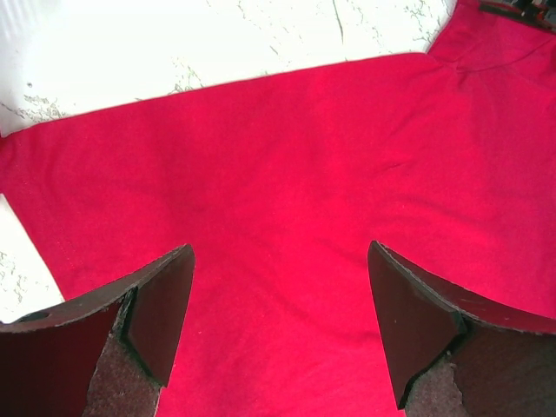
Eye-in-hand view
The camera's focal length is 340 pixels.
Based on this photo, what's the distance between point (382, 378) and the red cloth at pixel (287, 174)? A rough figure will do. ~0.24 m.
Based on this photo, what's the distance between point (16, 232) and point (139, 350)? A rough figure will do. ~0.23 m.
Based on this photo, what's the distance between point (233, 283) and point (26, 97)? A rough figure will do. ~0.21 m.
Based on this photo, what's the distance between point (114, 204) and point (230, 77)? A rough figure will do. ~0.14 m.
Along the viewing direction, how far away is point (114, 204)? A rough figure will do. ~0.27 m.
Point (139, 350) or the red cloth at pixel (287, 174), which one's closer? Point (139, 350).
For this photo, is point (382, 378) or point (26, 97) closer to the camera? Point (26, 97).
